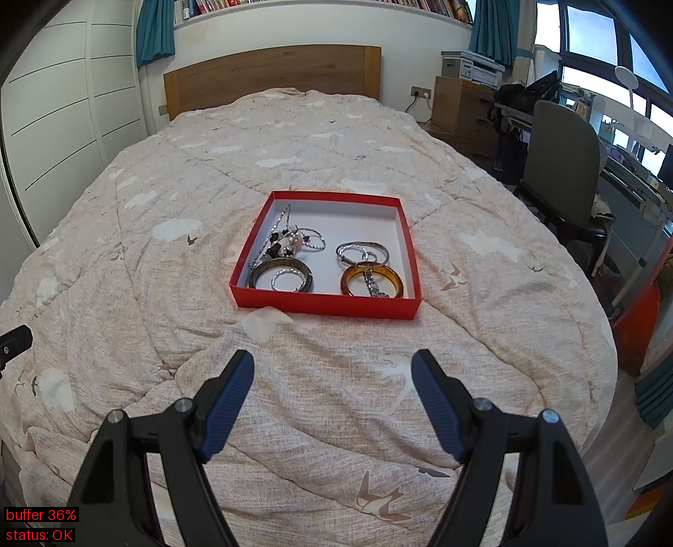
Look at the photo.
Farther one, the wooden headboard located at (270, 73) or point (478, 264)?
The wooden headboard located at (270, 73).
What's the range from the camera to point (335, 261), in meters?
Approx. 0.339 m.
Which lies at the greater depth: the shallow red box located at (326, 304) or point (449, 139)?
Point (449, 139).
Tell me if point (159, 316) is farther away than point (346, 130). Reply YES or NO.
NO.
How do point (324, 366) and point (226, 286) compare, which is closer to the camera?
Point (324, 366).
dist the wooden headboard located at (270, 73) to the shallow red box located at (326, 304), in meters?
Approx. 1.820 m.
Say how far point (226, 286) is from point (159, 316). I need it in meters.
Approx. 0.098 m.
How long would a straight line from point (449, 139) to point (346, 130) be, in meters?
Approx. 0.998 m.
